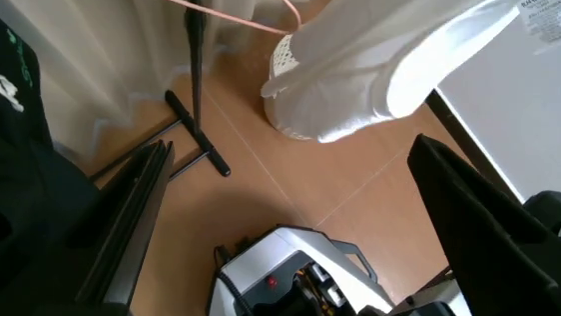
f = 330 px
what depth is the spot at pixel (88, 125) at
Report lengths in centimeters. About 110.8 cm from the camera.
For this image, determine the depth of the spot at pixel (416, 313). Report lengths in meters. Estimated at 0.449 m.
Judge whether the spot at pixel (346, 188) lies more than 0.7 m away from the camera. yes
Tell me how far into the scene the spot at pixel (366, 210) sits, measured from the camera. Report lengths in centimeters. Its depth is about 140.2 cm.
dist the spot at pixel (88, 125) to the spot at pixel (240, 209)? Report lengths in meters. Just about 0.624 m.
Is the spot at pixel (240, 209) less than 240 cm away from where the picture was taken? yes
